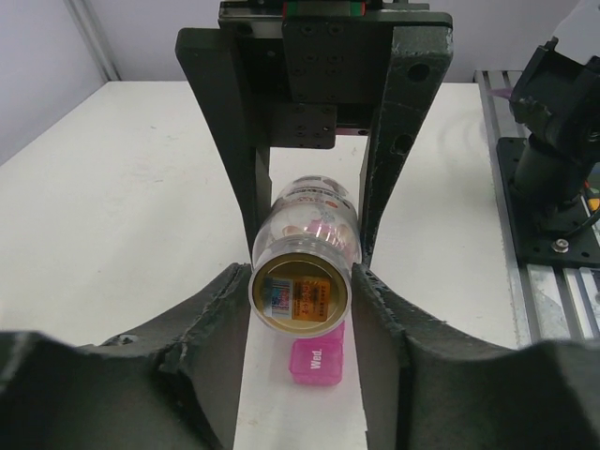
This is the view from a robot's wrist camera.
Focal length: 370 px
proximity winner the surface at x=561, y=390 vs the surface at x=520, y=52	The surface at x=561, y=390.
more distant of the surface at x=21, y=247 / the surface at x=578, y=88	The surface at x=21, y=247.
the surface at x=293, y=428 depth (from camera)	26.2cm.
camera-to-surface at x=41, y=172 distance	53.4cm.
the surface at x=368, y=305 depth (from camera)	10.7cm.
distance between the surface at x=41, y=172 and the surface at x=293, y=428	51.6cm.
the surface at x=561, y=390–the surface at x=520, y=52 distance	69.6cm.
